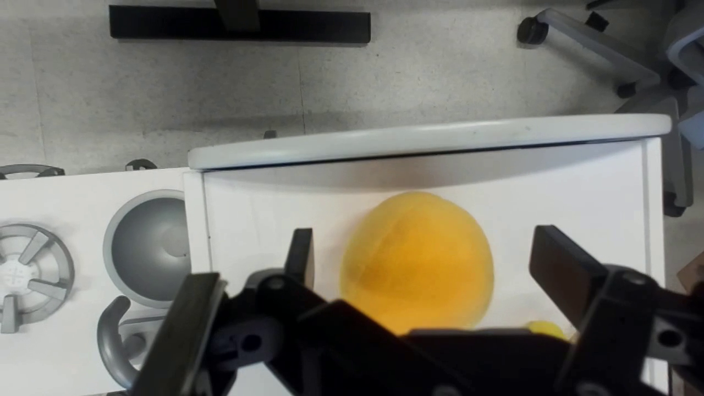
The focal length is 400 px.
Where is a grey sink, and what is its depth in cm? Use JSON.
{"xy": [149, 248], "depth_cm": 58.1}
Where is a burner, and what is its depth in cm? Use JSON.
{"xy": [48, 287], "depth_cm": 51.5}
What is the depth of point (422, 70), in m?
1.041
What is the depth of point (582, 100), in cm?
111.7
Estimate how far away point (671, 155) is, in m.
1.077
